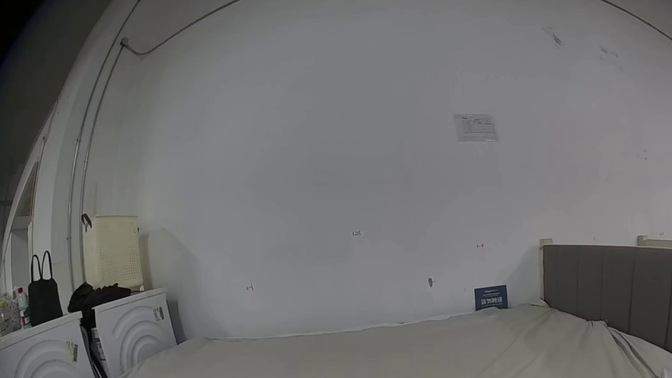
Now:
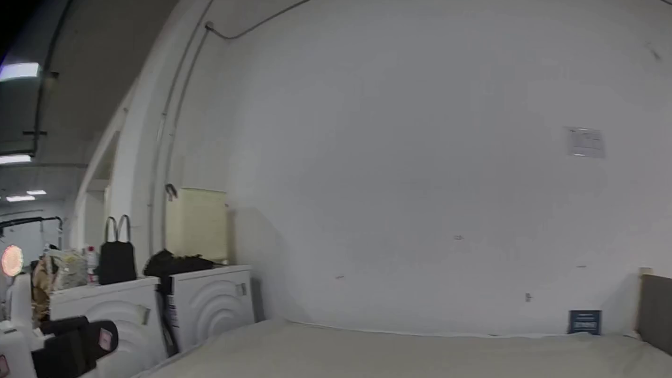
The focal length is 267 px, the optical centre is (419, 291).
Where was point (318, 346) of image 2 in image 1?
[234, 357]
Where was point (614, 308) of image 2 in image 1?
[519, 280]
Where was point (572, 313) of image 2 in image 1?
[477, 291]
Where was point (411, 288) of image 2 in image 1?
[316, 289]
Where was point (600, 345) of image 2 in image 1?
[506, 317]
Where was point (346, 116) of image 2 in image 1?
[244, 126]
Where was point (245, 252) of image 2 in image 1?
[159, 275]
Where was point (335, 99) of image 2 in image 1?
[234, 109]
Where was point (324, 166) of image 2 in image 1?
[225, 178]
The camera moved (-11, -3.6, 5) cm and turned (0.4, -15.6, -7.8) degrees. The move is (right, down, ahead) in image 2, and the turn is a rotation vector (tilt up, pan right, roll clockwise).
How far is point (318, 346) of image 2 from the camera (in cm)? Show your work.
In image 1: (234, 357)
Lens distortion: too large to triangulate
Depth by eye ≈ 107.5 cm
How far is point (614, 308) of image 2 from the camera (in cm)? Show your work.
In image 1: (519, 280)
Lens distortion: too large to triangulate
Depth by eye ≈ 112.3 cm
